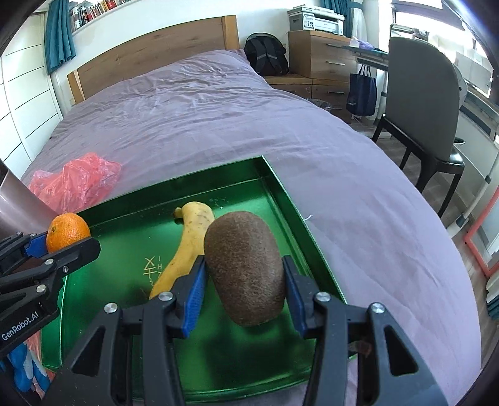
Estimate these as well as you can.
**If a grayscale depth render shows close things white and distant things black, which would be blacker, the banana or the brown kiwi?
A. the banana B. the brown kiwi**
A

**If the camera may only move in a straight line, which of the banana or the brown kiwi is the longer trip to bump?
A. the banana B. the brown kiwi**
A

